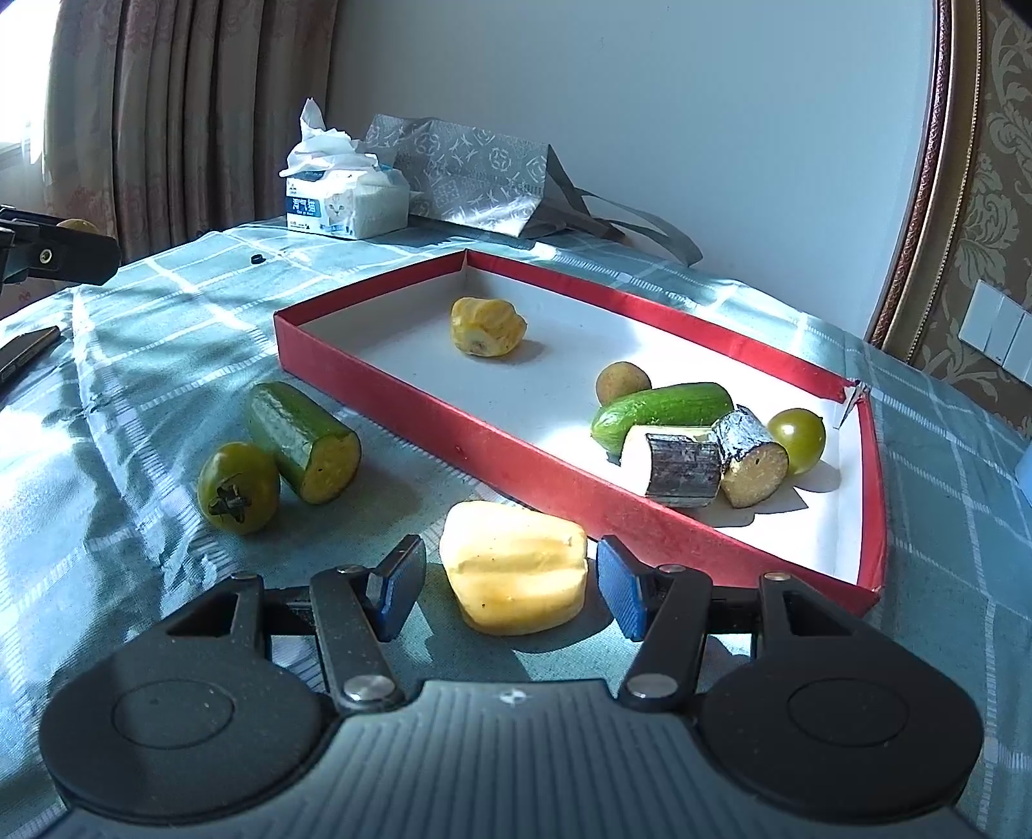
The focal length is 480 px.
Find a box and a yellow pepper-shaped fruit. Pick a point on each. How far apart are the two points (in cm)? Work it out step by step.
Box: pixel (539, 464), depth ~ 17.3 cm
Yellow pepper-shaped fruit: pixel (485, 327), depth ~ 27.3 cm
Gap in the image plane ~ 7.5 cm
Depth gap = 27.3 - 17.3 = 10.0 cm
Straight-line distance = sqrt(gap in the image plane**2 + depth gap**2) = sqrt(7.5**2 + 10.0**2) = 12.5 cm
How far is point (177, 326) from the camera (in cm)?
29.2
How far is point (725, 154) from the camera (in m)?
0.583
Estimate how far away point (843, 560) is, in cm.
17.0
